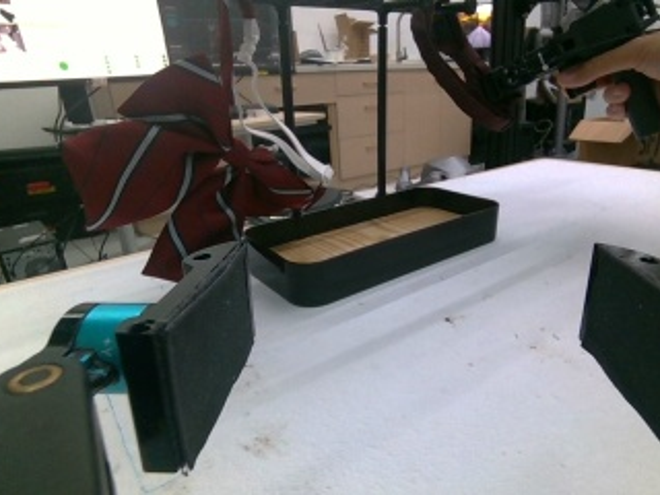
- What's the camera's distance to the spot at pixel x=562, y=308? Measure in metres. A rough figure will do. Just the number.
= 0.26
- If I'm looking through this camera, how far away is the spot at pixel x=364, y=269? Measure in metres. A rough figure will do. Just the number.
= 0.30
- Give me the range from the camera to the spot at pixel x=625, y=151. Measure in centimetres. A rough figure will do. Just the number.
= 202
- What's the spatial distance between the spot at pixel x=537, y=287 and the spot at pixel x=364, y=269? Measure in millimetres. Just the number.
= 117
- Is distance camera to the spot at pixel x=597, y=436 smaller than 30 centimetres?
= Yep
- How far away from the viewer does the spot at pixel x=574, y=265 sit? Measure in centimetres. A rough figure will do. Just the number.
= 31
